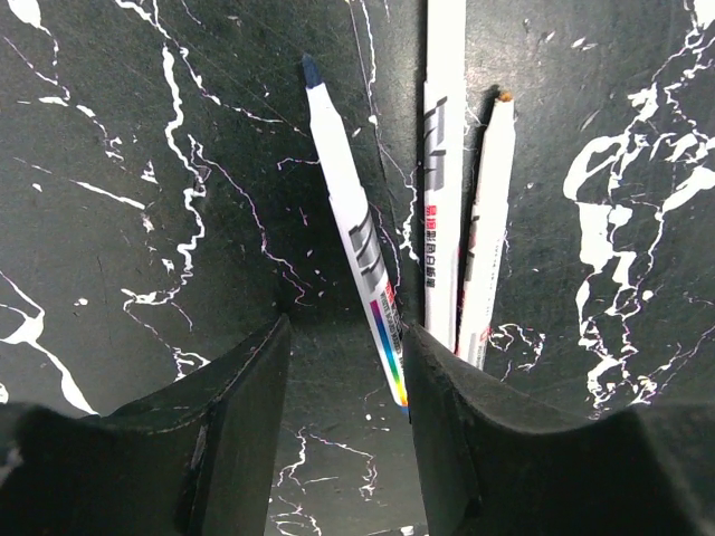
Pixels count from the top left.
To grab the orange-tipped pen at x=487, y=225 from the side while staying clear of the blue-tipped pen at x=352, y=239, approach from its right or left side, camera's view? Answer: right
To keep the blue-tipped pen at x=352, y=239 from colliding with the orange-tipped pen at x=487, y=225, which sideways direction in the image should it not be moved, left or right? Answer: right
